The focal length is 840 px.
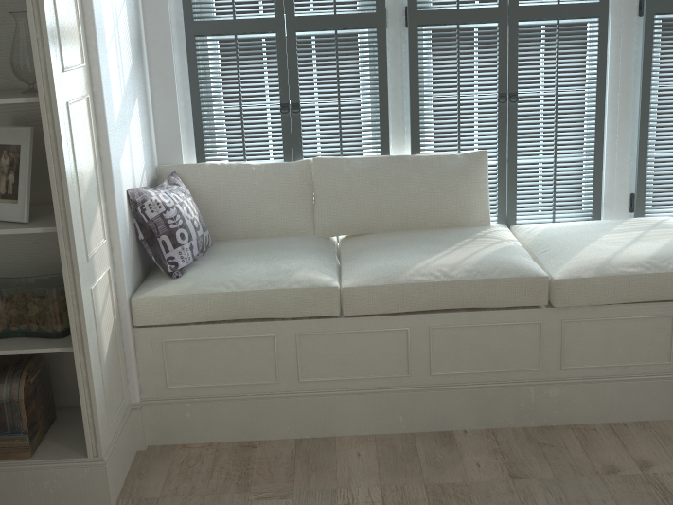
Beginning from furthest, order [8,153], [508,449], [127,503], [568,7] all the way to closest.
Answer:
[568,7], [508,449], [127,503], [8,153]

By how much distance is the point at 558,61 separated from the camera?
3634 millimetres

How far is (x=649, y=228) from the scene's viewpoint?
11.5 feet

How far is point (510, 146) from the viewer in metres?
3.73

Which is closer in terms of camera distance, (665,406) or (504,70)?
(665,406)

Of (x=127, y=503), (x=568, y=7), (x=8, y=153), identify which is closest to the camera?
(x=8, y=153)

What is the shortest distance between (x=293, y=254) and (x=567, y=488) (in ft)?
4.42

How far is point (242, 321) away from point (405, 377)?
657mm

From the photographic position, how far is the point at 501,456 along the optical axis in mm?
3095

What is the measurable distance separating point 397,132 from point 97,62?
1.43 metres

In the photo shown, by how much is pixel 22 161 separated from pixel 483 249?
174cm

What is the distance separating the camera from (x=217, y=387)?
10.6ft

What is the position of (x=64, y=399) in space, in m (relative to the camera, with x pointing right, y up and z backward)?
(-1.02, -0.55, -3.18)

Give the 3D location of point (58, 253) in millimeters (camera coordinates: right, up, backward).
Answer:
(-998, -3, -3015)

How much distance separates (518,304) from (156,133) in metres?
1.74

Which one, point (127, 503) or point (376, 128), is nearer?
point (127, 503)

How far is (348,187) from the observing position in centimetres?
364

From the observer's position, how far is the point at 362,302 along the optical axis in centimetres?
312

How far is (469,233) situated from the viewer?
3566 mm

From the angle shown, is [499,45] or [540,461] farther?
[499,45]

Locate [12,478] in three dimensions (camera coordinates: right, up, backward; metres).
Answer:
(-1.08, -0.75, -2.83)

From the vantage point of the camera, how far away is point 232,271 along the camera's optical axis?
324cm

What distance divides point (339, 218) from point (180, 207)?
71 centimetres
